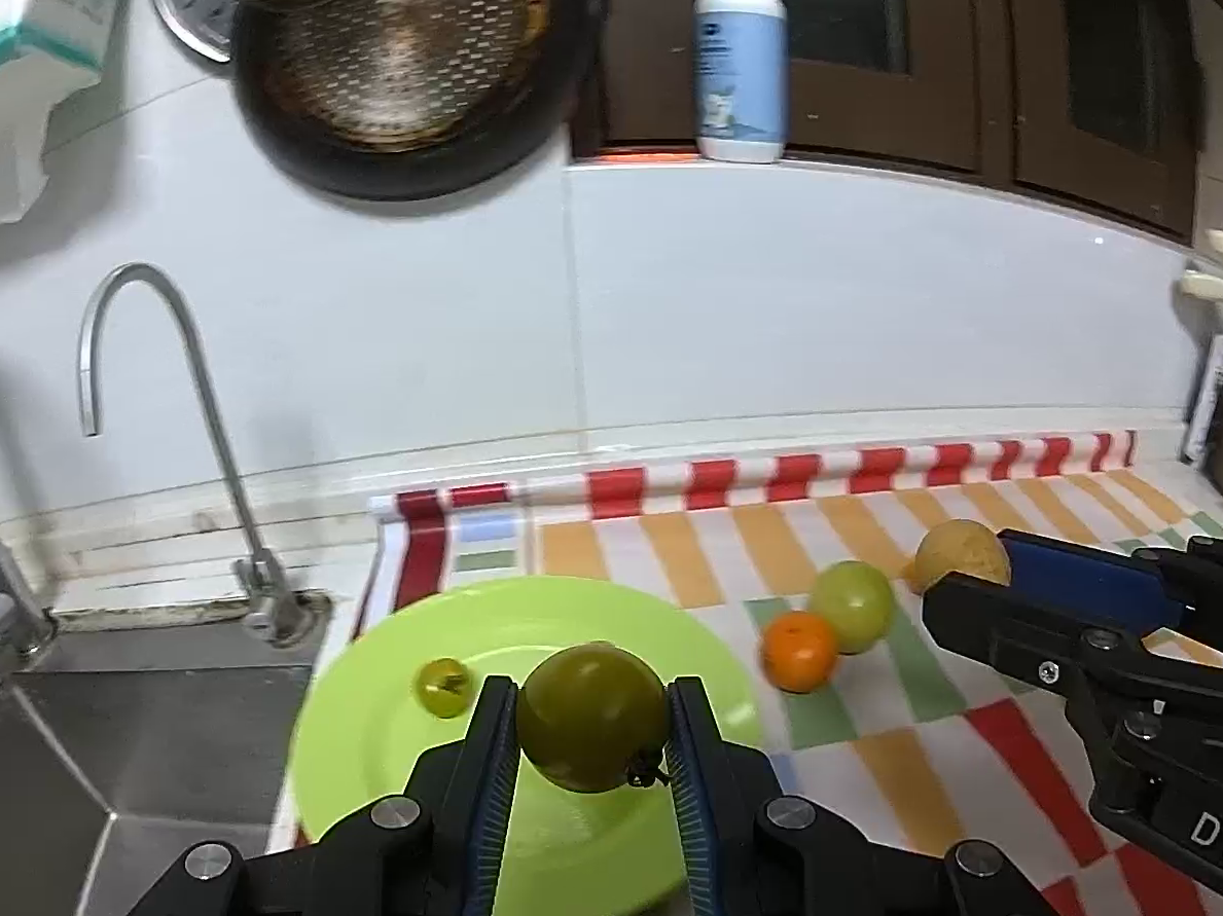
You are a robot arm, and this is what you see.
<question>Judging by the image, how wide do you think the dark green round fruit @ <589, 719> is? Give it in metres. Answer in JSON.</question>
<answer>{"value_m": 0.028}</answer>
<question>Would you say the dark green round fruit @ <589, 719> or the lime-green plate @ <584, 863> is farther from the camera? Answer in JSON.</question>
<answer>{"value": "lime-green plate"}</answer>
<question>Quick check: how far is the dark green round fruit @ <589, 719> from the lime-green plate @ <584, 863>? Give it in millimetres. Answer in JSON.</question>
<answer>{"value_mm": 154}</answer>
